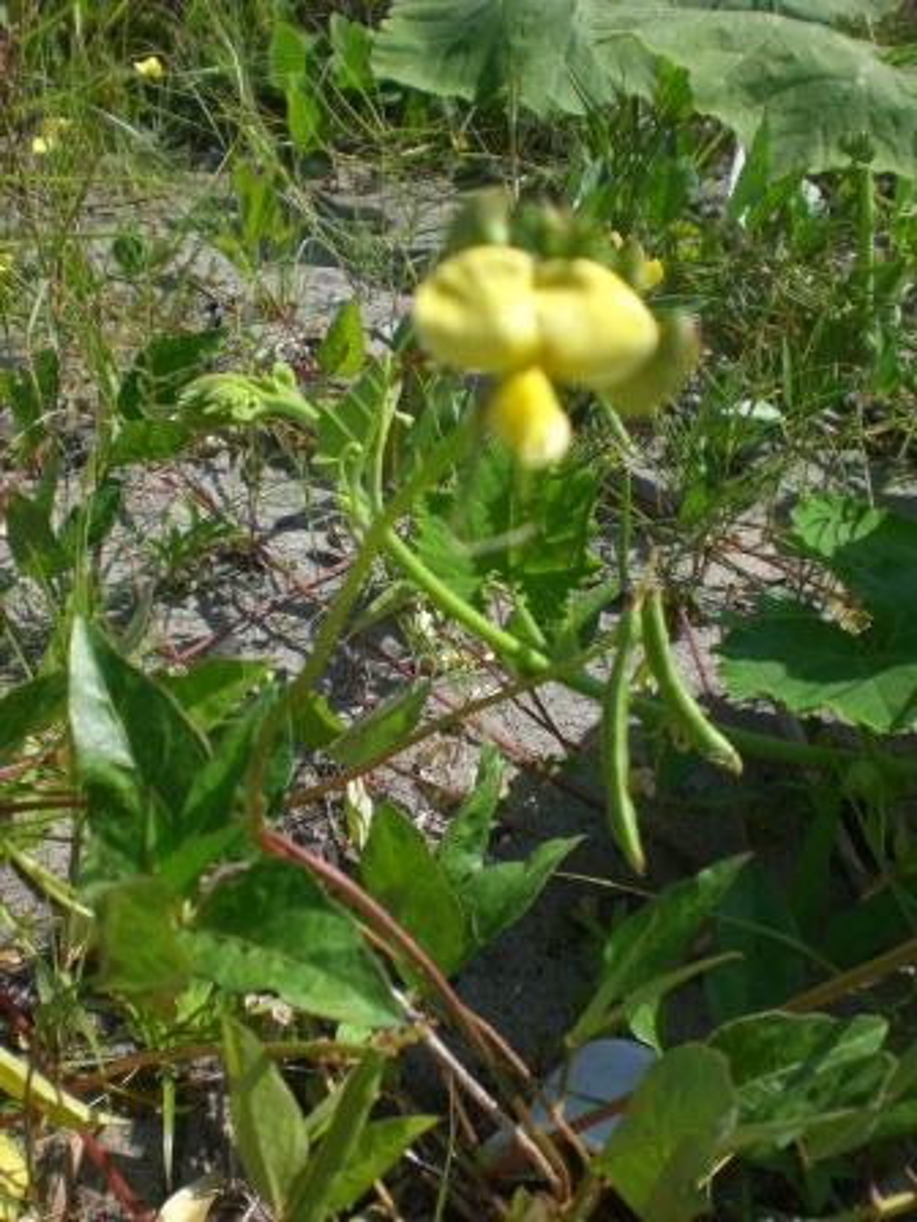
* **depth to the green leaf at (129, 756):** 41.9 centimetres.
* **distance camera to the slender seed pod at (620, 746):** 42.8 centimetres.
* **the yellow petal at (481, 309) camera range:** 32.9 centimetres.
* **distant one of the green stem at (347, 598), pixel (787, 909):** Pixel (787, 909).
* **estimated 3D distance, the slender seed pod at (620, 746) to the green leaf at (129, 756):** 8.2 centimetres.
* **pixel (200, 830) distance to camera:** 41.5 centimetres.
